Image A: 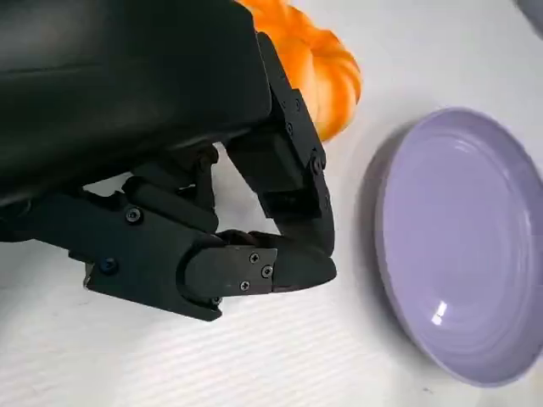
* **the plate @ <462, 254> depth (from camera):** 263 millimetres
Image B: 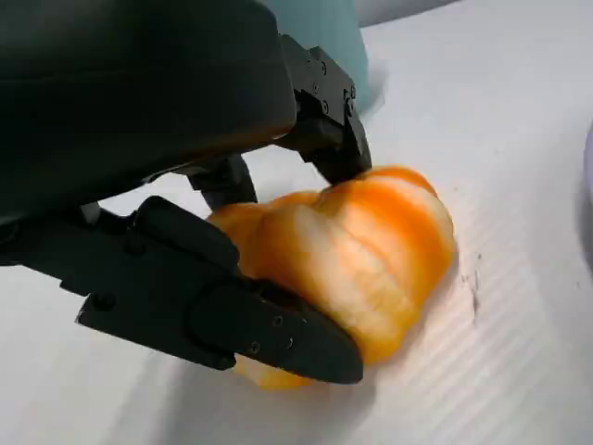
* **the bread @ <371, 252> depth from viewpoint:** 113 millimetres
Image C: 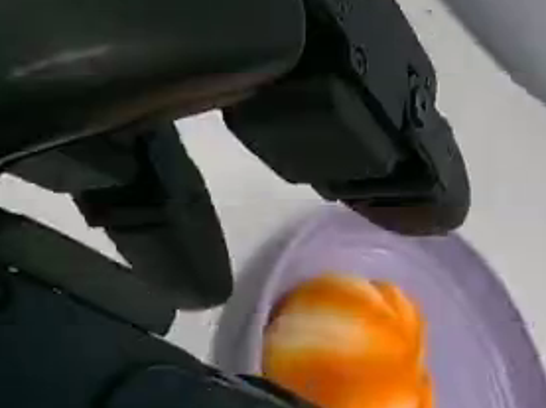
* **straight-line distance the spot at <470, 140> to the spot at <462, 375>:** 157 millimetres
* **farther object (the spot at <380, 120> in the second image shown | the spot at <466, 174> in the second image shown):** The spot at <380, 120> in the second image shown
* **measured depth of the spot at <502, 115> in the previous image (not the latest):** 187 millimetres
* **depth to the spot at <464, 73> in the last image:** 494 millimetres
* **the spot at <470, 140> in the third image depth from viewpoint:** 470 millimetres
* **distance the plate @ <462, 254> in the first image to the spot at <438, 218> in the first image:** 38 millimetres
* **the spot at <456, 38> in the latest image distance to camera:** 506 millimetres
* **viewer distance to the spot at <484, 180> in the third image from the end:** 282 millimetres
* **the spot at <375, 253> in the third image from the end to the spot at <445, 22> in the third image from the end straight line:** 228 millimetres
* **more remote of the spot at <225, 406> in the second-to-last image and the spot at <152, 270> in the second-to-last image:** The spot at <225, 406> in the second-to-last image
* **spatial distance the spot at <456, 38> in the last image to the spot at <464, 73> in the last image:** 27 millimetres
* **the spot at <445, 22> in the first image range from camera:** 299 millimetres
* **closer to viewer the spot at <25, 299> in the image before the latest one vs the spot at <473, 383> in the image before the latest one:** The spot at <473, 383> in the image before the latest one
